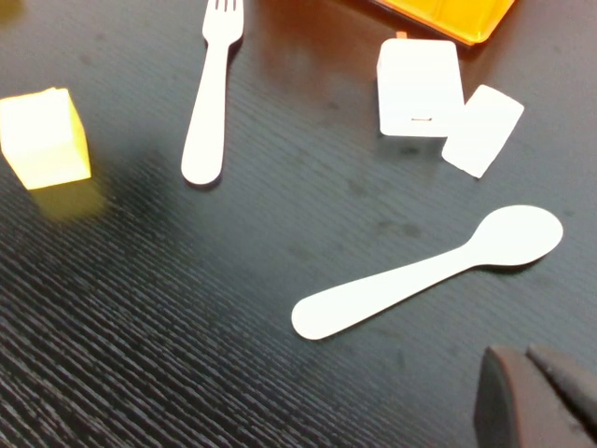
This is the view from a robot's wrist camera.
Between the point at column 87, row 39 and the point at column 415, row 229, the one closer to the camera is the point at column 415, row 229.
The spoon at column 420, row 274 appears at a camera distance of 30.7 centimetres.
The point at column 516, row 43 lies at roughly 40.1 centimetres from the camera.
